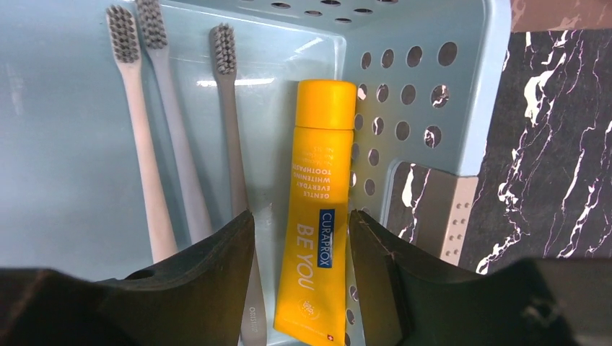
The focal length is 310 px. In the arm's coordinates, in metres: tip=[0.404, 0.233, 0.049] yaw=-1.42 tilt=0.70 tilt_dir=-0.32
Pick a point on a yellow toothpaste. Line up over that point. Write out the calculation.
Yellow toothpaste: at (311, 305)
Spot straight below the gripper: (275, 197)
Offset right in the image ~ 0.013 m
Offset up in the image ~ -0.060 m
Image right, in the arm's axes = (cos(yaw), sin(yaw)) = (cos(-1.42), sin(-1.42)) = (0.150, -0.989)
Image up, in the arm's axes = (-sin(yaw), cos(yaw)) = (0.989, 0.150)
Move = offset right * image right + offset up * image up = 0.013 * (0.150, -0.989) + (-0.060) * (0.989, 0.150) = (-0.057, -0.022) m
Goal = tip + move = (0.404, 0.233) + (-0.057, -0.022) = (0.347, 0.211) m
Distance to move = sqrt((-0.057)**2 + (-0.022)**2) = 0.061 m
Lined up before moving (within 0.02 m)? 0.061 >= 0.02, so no
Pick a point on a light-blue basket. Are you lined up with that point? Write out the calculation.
Light-blue basket: at (73, 221)
Spot straight below the gripper: (275, 197)
Offset right in the image ~ -0.092 m
Offset up in the image ~ 0.002 m
Image right, in the arm's axes = (cos(yaw), sin(yaw)) = (cos(-1.42), sin(-1.42)) = (0.150, -0.989)
Image up, in the arm's axes = (-sin(yaw), cos(yaw)) = (0.989, 0.150)
Move = offset right * image right + offset up * image up = -0.092 * (0.150, -0.989) + 0.002 * (0.989, 0.150) = (-0.012, 0.091) m
Goal = tip + move = (0.404, 0.233) + (-0.012, 0.091) = (0.392, 0.324) m
Distance to move = sqrt((-0.012)**2 + 0.091**2) = 0.092 m
Lined up (within 0.02 m)? 0.092 >= 0.02, so no
